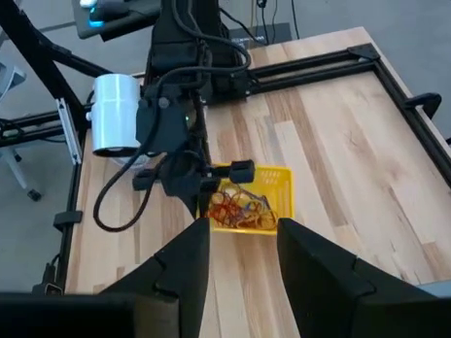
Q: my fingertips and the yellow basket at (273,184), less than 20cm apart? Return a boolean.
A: false
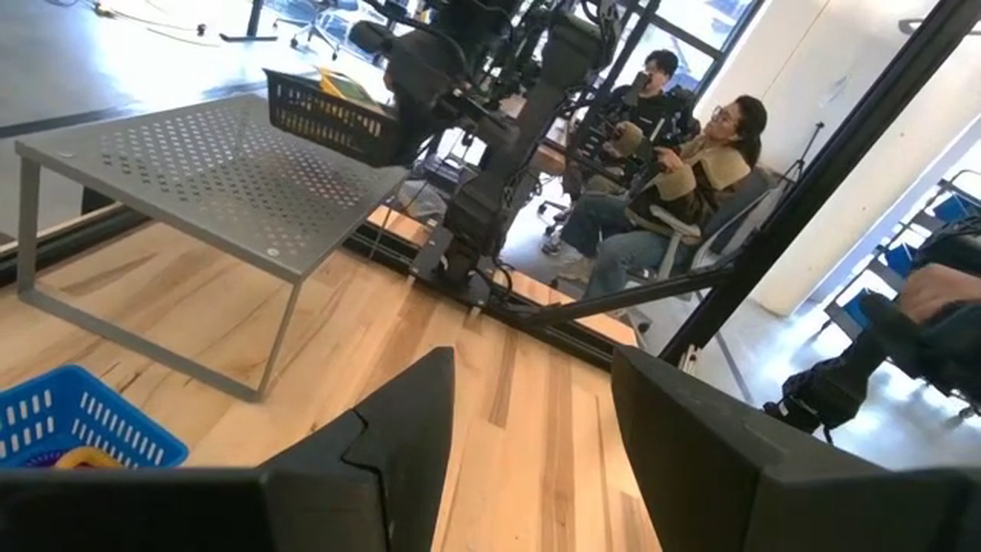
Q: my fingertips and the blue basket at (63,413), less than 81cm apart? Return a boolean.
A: true
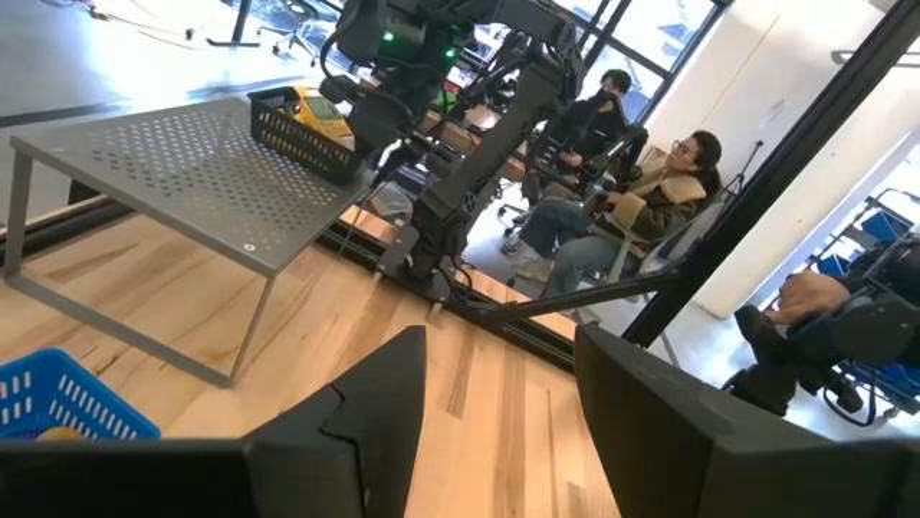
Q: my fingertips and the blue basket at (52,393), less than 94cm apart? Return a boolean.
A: true
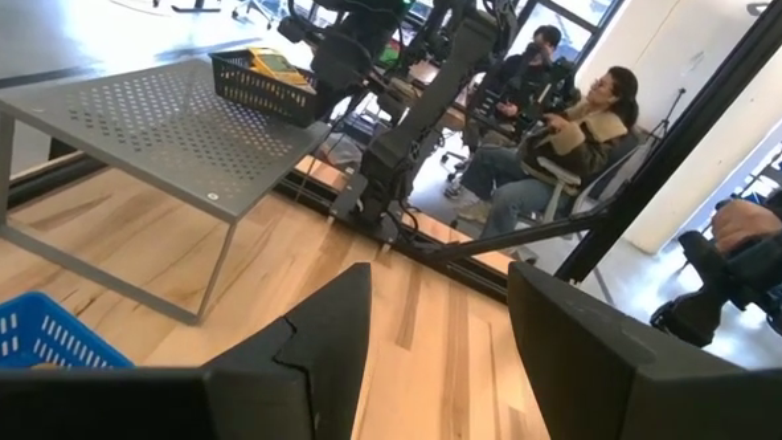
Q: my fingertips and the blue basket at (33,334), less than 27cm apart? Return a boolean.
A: false
